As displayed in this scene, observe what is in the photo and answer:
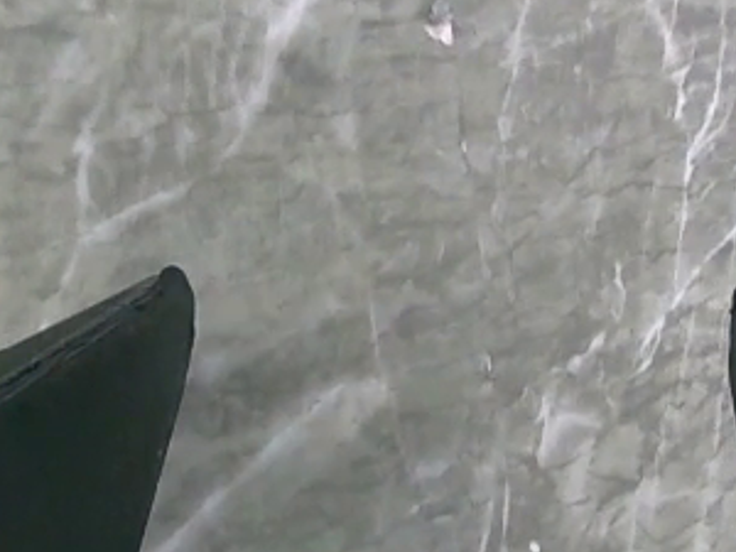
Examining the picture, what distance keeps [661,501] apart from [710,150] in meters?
0.124

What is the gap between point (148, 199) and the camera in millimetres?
253

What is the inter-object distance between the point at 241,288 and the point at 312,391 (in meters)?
0.034

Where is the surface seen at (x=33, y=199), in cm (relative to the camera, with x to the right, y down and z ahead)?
(-8.0, -1.9, 24.2)

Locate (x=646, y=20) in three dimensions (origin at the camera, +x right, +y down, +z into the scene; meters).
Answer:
(0.099, -0.091, 0.325)

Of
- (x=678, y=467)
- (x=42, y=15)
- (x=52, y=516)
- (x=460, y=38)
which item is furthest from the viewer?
(x=678, y=467)

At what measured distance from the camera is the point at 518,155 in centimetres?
29.9

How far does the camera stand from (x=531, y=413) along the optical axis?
0.963 ft

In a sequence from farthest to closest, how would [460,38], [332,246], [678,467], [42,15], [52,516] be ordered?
[678,467] > [460,38] > [332,246] > [42,15] > [52,516]

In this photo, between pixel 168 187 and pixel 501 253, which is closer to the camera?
pixel 168 187

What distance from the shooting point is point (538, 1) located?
30.7 cm

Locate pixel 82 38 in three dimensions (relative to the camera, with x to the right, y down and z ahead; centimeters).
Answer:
(-7.2, -6.1, 24.9)

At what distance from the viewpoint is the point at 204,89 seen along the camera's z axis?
261 mm

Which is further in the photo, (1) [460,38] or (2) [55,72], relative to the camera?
(1) [460,38]

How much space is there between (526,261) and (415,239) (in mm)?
39

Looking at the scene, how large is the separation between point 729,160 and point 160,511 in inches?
8.84

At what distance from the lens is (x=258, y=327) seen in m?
0.262

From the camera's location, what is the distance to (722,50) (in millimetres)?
340

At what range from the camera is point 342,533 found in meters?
0.267

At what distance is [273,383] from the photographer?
26.3 centimetres

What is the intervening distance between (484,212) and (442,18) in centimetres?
6.1

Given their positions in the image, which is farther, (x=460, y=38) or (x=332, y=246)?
(x=460, y=38)

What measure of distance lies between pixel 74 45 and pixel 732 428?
242 mm
